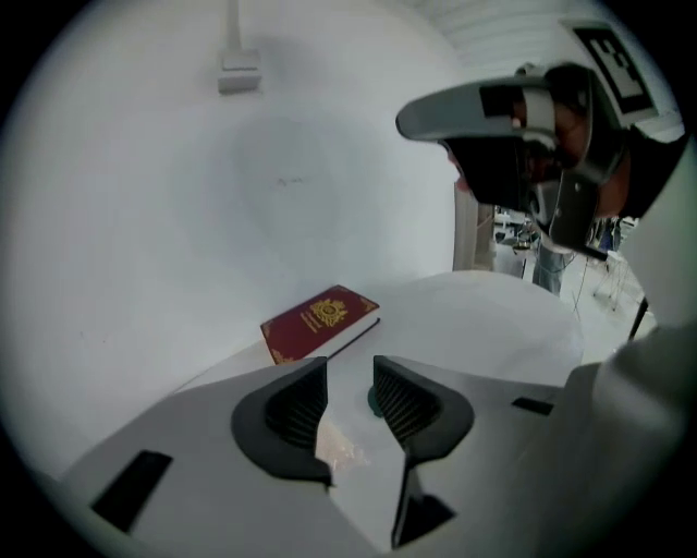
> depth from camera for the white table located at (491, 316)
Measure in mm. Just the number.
281
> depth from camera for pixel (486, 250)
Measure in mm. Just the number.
1050
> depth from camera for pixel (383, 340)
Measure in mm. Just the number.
299
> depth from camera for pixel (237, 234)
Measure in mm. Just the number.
274
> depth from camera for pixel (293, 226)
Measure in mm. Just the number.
337
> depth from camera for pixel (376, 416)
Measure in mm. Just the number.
183
